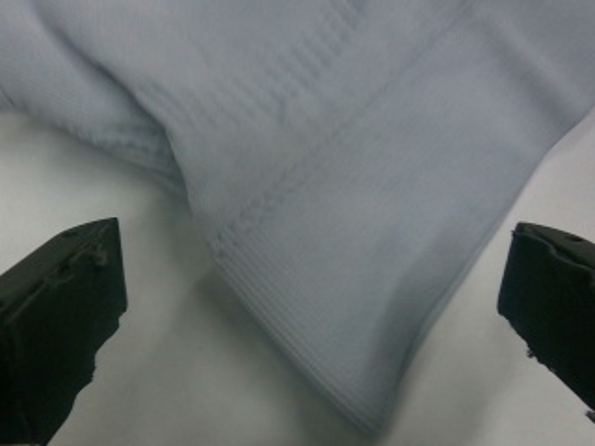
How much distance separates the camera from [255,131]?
108mm

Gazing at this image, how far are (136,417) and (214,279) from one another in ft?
0.137

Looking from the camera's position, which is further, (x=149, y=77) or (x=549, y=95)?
(x=549, y=95)

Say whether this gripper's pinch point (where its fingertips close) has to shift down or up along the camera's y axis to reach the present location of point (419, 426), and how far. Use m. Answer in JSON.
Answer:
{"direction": "down", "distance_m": 0.047}

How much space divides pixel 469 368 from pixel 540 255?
0.051 m

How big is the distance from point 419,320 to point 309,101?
0.236ft

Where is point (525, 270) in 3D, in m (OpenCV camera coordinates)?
(0.046, 0.010, 0.084)

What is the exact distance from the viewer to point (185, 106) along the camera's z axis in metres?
0.101

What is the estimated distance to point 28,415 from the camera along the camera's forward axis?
6.1 cm

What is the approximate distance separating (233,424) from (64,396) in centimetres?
4.8

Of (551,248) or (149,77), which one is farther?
(149,77)

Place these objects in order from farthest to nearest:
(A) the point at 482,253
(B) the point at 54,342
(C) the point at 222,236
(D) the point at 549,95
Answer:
1. (D) the point at 549,95
2. (A) the point at 482,253
3. (C) the point at 222,236
4. (B) the point at 54,342

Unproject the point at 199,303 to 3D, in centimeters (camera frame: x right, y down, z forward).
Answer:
(-2.9, 2.4, 11.6)

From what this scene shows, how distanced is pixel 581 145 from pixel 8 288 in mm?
181

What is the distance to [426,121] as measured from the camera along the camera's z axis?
0.452 ft

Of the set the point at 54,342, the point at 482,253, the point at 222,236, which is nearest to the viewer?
the point at 54,342

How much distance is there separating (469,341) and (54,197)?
13.4 centimetres

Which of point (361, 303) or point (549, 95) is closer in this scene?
point (361, 303)

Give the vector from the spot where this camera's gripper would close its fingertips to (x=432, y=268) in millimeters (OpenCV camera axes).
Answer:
(38, 6, 12)

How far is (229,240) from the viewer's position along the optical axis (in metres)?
0.099

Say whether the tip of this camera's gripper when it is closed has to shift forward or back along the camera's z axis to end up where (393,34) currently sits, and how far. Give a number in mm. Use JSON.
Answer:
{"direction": "forward", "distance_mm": 22}

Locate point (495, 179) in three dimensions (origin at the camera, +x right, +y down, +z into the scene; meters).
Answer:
(0.068, -0.015, 0.143)

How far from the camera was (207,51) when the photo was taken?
4.40 inches

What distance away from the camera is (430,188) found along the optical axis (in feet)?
0.434

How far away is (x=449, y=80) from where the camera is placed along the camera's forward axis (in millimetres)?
144

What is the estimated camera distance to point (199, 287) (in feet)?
0.387

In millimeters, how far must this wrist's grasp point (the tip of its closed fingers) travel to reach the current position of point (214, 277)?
30
